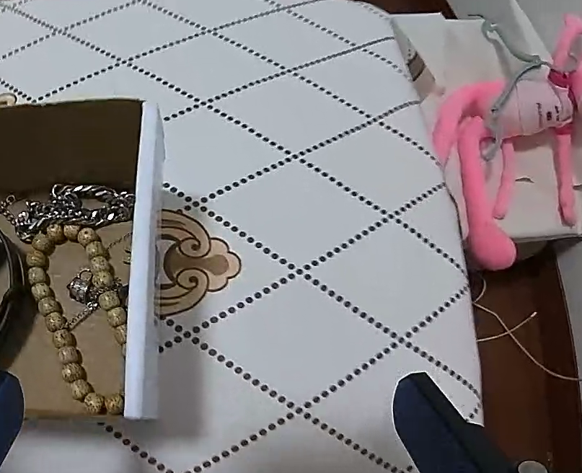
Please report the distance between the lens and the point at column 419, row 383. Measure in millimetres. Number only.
104
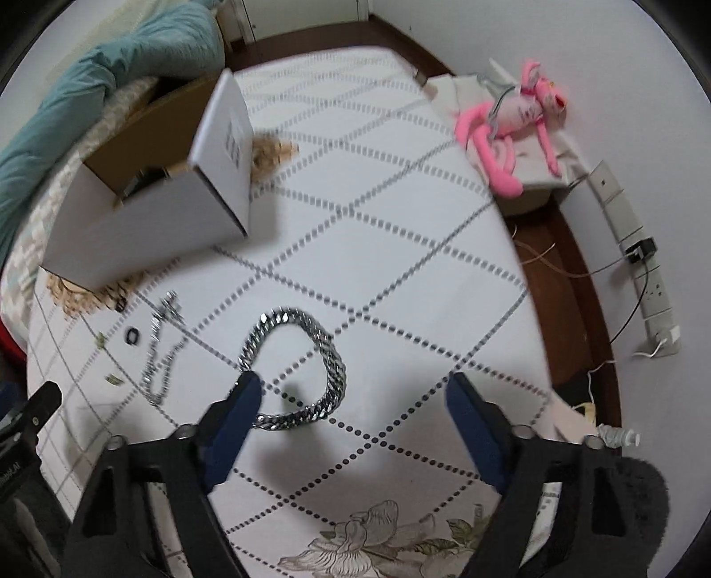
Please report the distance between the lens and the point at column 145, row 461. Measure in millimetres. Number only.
52
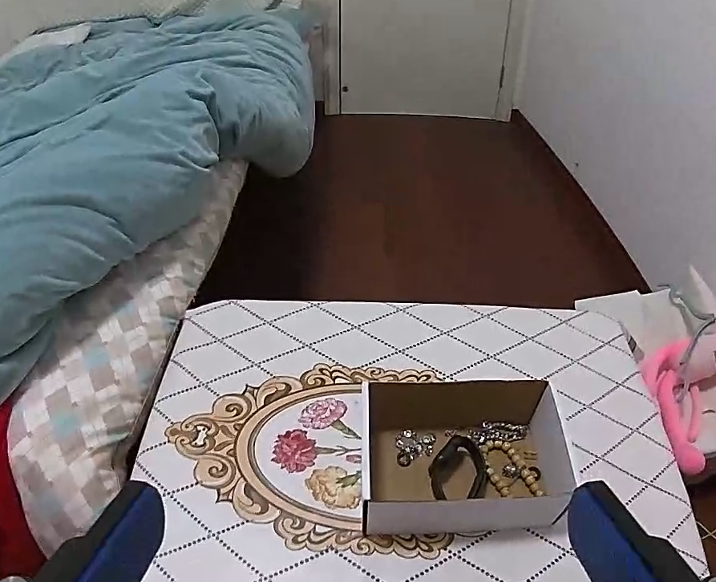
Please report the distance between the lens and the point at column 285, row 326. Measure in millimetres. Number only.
582
